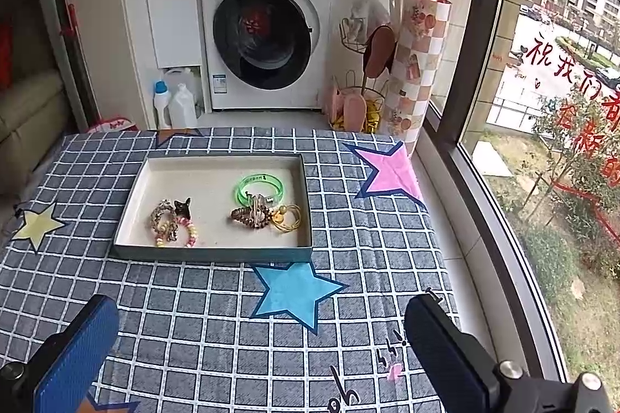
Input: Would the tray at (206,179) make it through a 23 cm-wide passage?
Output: no
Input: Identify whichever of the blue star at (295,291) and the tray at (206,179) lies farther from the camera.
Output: the tray
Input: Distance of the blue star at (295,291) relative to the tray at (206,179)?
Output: approximately 26.7 cm
